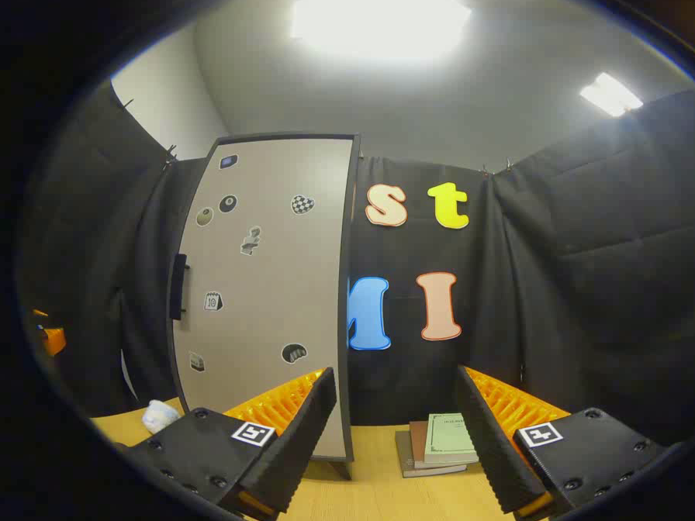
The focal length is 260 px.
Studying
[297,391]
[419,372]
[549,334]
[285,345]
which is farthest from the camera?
[419,372]

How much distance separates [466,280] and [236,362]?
2.892ft

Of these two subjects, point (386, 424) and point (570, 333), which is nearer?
point (570, 333)

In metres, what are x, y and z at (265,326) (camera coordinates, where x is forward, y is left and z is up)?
(0.426, 0.155, -0.133)

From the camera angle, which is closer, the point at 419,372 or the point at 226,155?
the point at 226,155

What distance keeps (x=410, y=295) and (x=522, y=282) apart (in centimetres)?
44.2

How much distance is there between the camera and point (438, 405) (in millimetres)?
788

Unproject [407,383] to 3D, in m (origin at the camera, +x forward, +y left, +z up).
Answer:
(0.830, -0.213, -0.543)

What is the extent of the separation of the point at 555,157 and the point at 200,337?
1.272m

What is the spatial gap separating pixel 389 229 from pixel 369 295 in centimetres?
32.7

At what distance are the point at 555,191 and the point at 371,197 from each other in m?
0.779

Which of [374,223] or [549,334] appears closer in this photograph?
[549,334]

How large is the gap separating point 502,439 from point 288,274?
1.399 feet

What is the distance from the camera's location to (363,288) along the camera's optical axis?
94.1cm

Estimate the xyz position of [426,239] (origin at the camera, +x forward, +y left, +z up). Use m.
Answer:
(1.002, -0.330, 0.104)

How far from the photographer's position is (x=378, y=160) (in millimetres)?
1160

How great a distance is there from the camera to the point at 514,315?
29.32 inches

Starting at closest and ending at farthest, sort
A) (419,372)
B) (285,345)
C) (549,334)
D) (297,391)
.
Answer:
(297,391), (285,345), (549,334), (419,372)

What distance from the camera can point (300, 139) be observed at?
1.748ft

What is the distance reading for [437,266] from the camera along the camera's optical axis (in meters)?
0.960

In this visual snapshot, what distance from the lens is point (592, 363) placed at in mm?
392

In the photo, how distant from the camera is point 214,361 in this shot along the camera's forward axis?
40.6 centimetres

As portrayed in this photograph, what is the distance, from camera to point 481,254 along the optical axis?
93.4 cm
